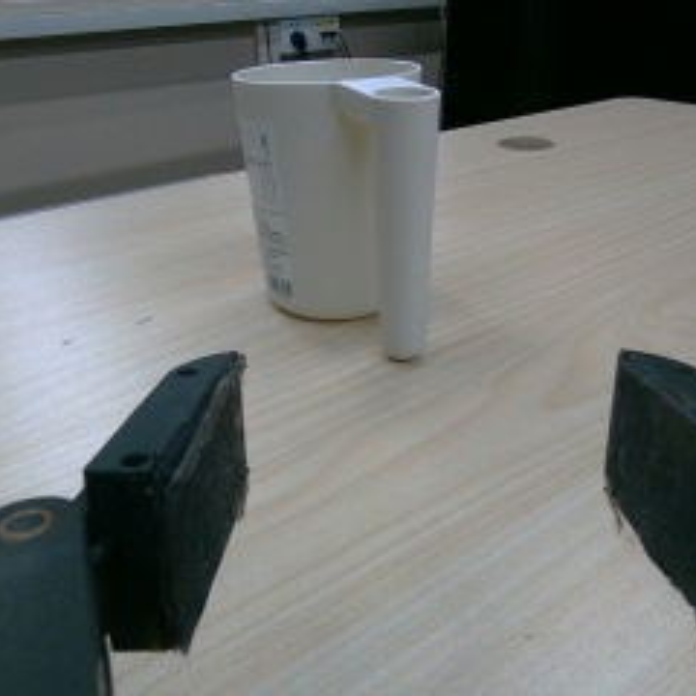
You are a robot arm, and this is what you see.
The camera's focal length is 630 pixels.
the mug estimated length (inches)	4.6
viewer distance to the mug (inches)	9.3
